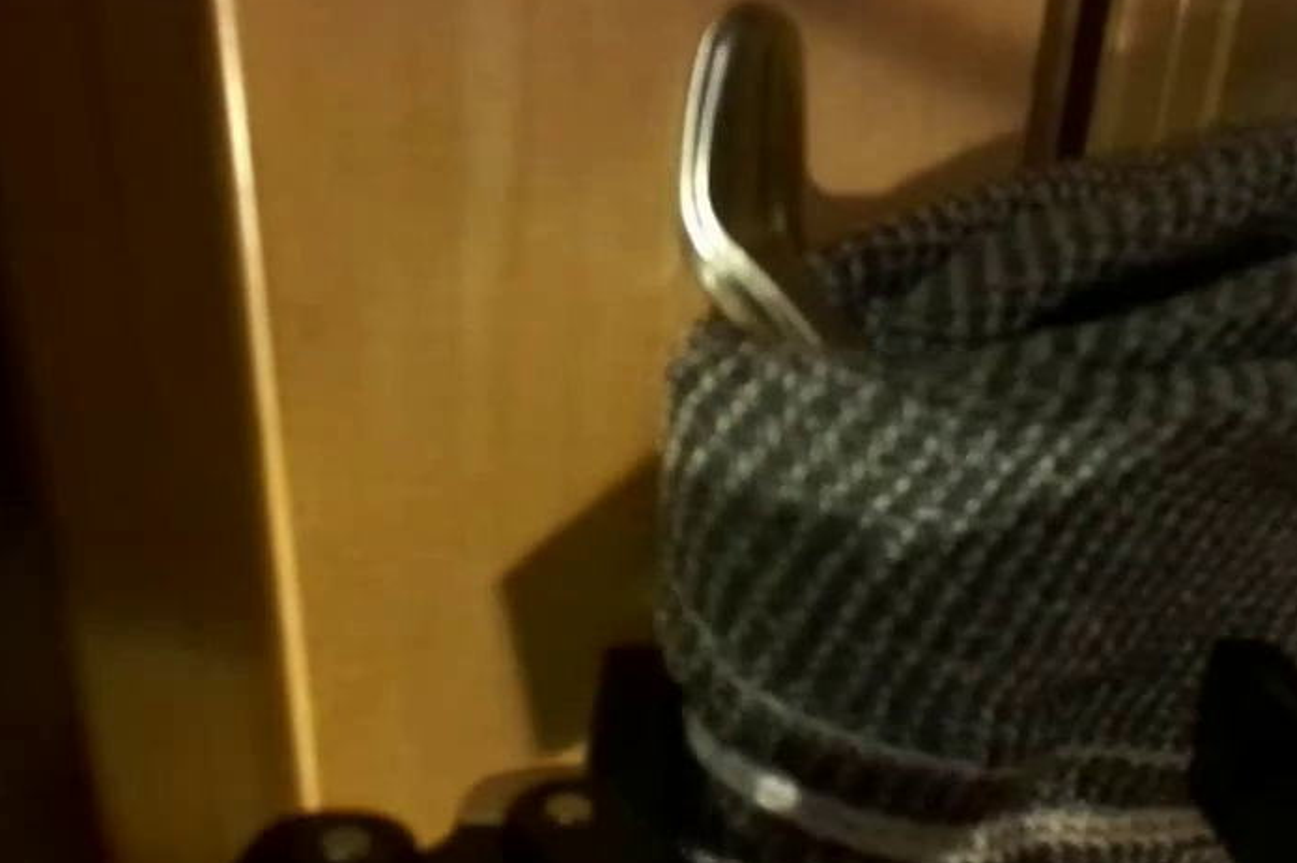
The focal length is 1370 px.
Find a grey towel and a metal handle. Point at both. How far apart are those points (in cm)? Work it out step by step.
Grey towel: pixel (1075, 492), depth ≈ 13.6 cm
Metal handle: pixel (742, 169), depth ≈ 14.4 cm
Offset across the image ≈ 4.8 cm
Depth offset = 14.4 − 13.6 = 0.8 cm
Straight-line distance = √(offset across the image² + depth offset²) = √(4.8² + 0.8²) = 4.9 cm
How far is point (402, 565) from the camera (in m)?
0.137
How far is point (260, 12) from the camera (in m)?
0.108
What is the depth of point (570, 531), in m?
0.150
